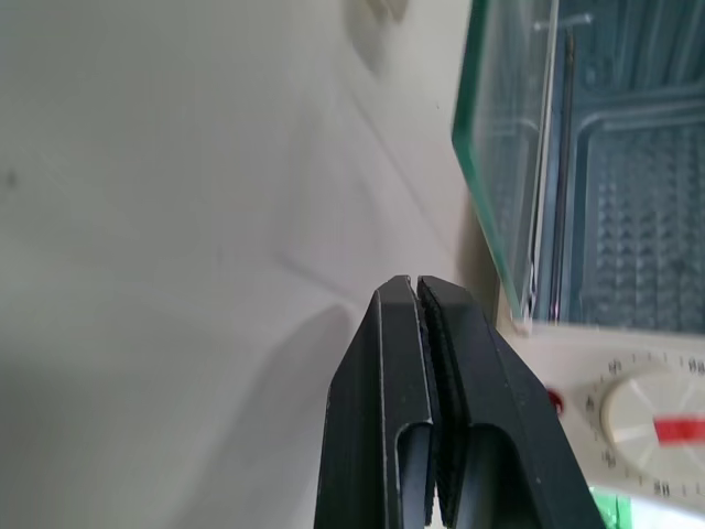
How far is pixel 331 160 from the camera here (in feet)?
0.424

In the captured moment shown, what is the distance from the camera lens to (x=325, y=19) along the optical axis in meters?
0.129

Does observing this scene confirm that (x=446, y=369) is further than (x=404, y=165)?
No

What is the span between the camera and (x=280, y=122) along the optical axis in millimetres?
109

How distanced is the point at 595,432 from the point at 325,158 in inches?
6.26

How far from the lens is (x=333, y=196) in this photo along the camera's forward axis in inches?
5.06

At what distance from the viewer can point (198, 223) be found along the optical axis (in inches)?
3.42

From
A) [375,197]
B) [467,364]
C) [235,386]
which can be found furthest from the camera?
[375,197]

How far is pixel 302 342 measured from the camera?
10.8 centimetres

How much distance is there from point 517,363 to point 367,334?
0.92 inches

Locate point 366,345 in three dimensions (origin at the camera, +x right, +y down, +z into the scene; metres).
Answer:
(0.003, 0.013, 0.069)

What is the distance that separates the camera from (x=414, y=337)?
0.068 m

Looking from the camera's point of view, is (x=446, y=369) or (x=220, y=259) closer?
(x=446, y=369)

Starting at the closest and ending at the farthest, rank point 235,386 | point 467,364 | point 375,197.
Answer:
1. point 467,364
2. point 235,386
3. point 375,197

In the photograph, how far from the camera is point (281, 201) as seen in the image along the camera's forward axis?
0.108m

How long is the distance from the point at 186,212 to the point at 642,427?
18.9 cm

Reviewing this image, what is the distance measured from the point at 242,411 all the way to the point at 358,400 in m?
0.040

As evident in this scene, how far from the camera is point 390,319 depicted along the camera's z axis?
72 mm

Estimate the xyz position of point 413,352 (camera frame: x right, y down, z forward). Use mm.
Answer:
(10, 13, 66)

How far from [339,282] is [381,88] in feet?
0.256

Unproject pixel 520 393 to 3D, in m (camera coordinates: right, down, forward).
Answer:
(0.024, 0.018, 0.061)

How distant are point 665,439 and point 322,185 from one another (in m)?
0.167
